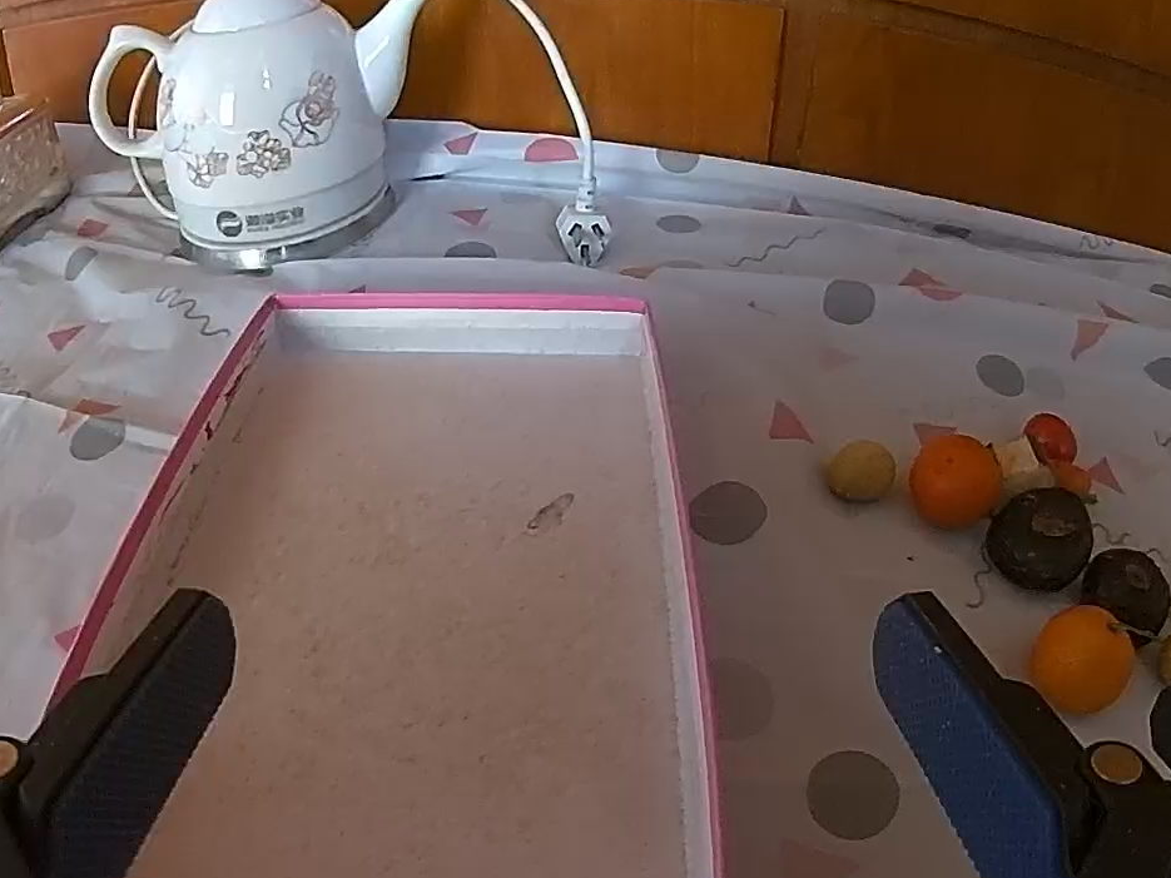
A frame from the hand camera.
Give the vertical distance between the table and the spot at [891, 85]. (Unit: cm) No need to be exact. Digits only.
9
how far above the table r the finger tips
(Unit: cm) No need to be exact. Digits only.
11
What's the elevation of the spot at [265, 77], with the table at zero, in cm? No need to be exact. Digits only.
12
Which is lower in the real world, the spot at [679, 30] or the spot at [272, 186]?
spot at [272, 186]
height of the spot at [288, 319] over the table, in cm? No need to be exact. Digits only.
2
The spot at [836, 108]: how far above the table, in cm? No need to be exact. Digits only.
7
